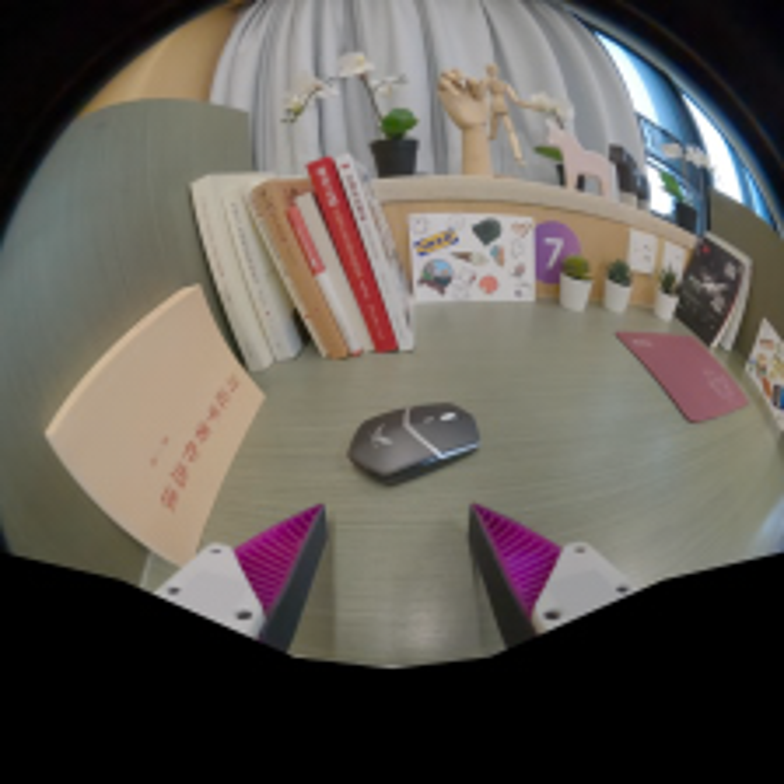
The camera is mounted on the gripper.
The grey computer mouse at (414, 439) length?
100 millimeters
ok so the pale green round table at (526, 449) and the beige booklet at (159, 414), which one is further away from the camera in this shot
the pale green round table
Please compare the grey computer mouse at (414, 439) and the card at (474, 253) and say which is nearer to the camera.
the grey computer mouse
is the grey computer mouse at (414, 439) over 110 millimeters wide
no
